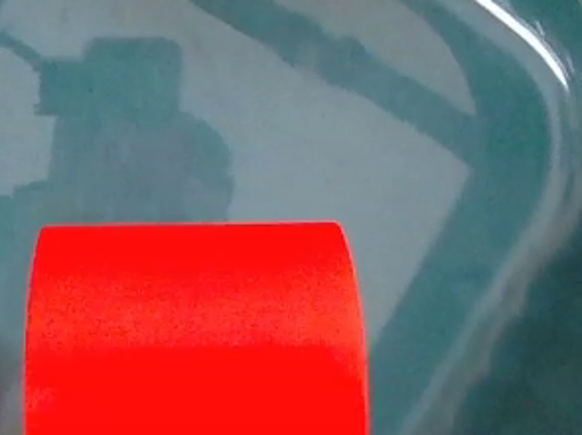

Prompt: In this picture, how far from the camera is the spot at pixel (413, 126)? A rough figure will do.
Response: 17 centimeters

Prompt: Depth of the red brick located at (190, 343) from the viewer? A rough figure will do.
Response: 7 centimeters

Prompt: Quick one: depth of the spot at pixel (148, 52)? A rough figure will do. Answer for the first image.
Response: 16 centimeters

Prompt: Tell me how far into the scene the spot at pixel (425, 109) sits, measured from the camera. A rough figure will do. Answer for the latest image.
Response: 17 centimeters

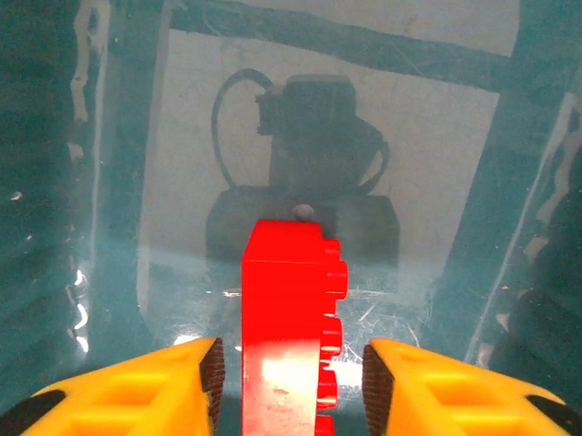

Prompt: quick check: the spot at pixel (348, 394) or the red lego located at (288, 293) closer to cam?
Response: The red lego located at (288, 293)

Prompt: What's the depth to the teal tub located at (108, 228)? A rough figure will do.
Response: 11 centimeters

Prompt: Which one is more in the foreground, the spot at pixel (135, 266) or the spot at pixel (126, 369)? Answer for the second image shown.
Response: The spot at pixel (126, 369)

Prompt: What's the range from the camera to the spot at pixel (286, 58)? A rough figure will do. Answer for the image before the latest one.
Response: 16 centimeters

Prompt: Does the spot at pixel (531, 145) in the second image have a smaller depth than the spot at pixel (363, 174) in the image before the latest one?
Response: Yes

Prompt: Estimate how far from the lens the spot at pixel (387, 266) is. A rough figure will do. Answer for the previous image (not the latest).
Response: 18 centimeters

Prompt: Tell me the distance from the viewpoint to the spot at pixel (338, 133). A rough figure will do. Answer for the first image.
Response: 17 centimeters

